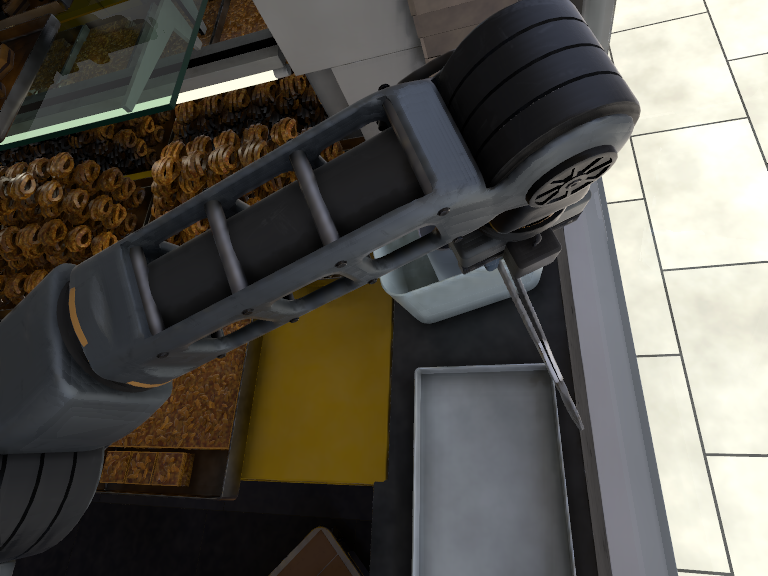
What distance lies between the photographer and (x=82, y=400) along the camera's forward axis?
0.722 ft

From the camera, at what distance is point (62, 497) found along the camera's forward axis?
25.6 centimetres

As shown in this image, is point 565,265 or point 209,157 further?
point 209,157

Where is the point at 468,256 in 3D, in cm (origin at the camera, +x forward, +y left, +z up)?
(30.3, -5.7, 2.1)

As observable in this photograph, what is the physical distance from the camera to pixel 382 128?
23.1 centimetres

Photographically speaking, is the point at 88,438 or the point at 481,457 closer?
the point at 88,438

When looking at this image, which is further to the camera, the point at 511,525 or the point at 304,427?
the point at 304,427

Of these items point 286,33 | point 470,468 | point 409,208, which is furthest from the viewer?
point 286,33

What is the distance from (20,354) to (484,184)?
237 millimetres

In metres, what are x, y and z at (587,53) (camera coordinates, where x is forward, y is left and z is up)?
(0.174, -0.079, 0.091)

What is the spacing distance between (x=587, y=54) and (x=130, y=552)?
7.125ft

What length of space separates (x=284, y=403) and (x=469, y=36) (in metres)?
0.693

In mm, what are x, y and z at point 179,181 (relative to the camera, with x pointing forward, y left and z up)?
(879, 399, 208)

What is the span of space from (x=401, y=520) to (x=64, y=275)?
56.4cm

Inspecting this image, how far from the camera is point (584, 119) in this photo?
0.171m

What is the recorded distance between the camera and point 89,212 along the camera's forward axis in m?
0.985

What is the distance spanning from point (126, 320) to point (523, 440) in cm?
56.7

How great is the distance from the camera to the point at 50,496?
0.820 feet

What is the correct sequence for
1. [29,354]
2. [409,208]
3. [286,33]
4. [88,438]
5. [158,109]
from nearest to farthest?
1. [409,208]
2. [29,354]
3. [88,438]
4. [158,109]
5. [286,33]

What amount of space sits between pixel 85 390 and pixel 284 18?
2.095 feet

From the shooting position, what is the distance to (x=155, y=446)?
0.779 m

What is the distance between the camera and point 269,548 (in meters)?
1.577

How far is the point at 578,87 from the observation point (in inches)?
6.63
